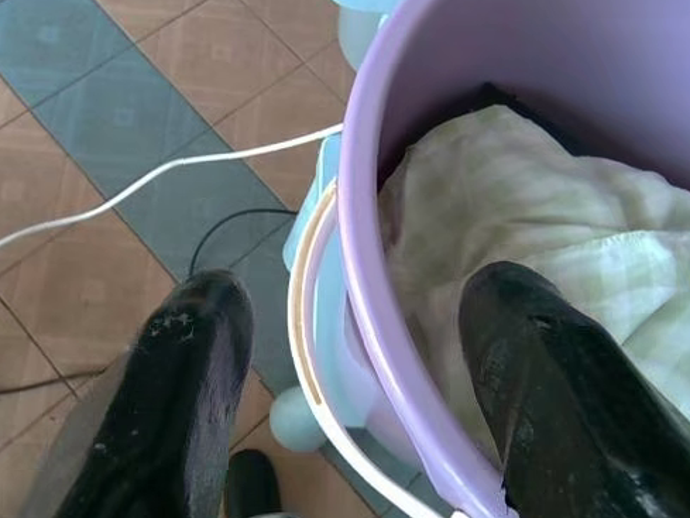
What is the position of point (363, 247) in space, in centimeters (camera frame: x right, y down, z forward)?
(0.7, -0.4, 20.7)

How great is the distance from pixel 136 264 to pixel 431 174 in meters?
0.588

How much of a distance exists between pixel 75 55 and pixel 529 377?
0.986 m

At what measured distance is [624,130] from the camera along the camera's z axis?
0.403 m

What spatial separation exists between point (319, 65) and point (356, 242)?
2.592 ft

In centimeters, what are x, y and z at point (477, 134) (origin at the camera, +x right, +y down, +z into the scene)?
(7.8, -7.2, 33.8)

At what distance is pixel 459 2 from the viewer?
27.4 centimetres

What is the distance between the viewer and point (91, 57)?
0.889m

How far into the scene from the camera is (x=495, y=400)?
0.091m

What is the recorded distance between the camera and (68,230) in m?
0.807

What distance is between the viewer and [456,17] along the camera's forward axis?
285mm

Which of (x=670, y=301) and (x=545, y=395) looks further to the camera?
(x=670, y=301)

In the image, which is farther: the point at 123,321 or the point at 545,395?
the point at 123,321

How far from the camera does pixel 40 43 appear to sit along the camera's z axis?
34.81 inches

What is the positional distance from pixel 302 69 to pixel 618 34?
2.137 feet

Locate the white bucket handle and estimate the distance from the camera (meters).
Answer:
(326, 410), 0.261 meters

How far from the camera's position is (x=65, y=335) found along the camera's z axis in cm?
76.2

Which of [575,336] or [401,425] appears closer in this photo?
[575,336]
